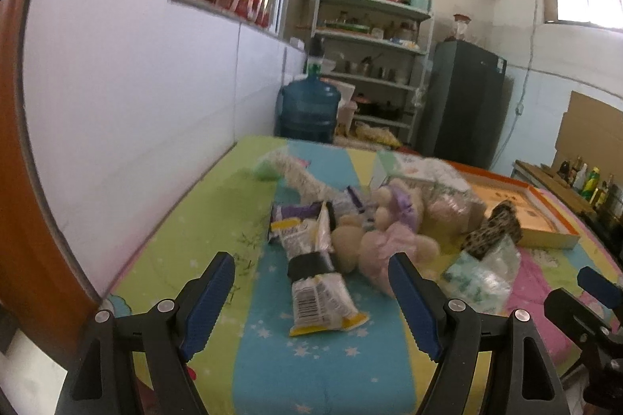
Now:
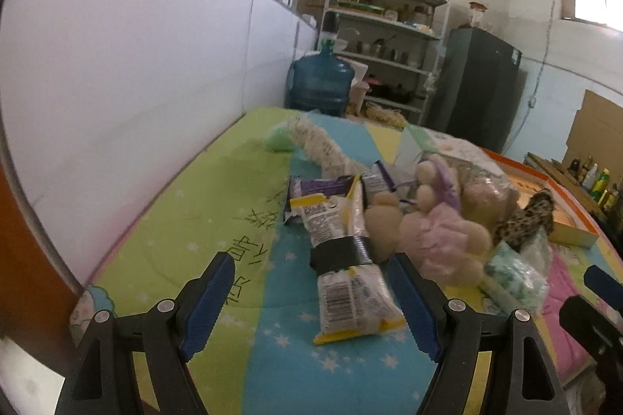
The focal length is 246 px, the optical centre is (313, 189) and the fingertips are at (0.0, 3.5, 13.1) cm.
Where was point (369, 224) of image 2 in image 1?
[335, 241]
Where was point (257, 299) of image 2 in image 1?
[245, 302]
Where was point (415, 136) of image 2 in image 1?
[383, 162]
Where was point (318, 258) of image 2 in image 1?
[292, 269]
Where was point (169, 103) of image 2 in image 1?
[169, 138]
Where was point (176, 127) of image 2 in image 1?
[176, 160]
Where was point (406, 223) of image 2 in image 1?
[366, 240]
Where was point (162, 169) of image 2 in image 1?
[166, 197]
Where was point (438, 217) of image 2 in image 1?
[392, 234]
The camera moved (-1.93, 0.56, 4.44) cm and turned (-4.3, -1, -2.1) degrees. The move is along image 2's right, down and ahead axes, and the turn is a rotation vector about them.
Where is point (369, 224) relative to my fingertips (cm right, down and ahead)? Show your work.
In image 1: (335, 241)
Lens distortion: small
With the camera's turn undone = (335, 241) rotated by (4.3, 1, 2.1) degrees = (337, 223)
Shift in x = 337 - 369 = -32 px
Pixels from centre = 337 - 313 = 24 px
Depth = (focal length * move right - pixels from centre * move ahead) / shift = (246 * (-1.93) - 24 * 4.44) / (-32) = (-474.78 - 106.56) / (-32) = -581.34 / (-32) = 18.2 cm
Right of the camera: about 4.3 cm
Down from the camera: about 2.7 cm
Offset = (right, down, depth) - fingertips = (4.3, 2.7, 18.2) - (0.0, 3.5, 13.1) = (4.3, -0.8, 5.1) cm
If I closed now, would that point be between the fingertips? no
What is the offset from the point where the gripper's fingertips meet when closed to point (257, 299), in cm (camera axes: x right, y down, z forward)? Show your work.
In image 1: (245, 302)
Lens distortion: too large to triangulate
Depth by eye: about 14.6 cm
Right of the camera: about -3.6 cm
Down from the camera: about 7.2 cm
Offset = (right, down, depth) - fingertips = (-3.6, 7.2, 14.6) - (0.0, 3.5, 13.1) = (-3.6, 3.7, 1.5) cm
If I closed now, would that point be between the fingertips? no
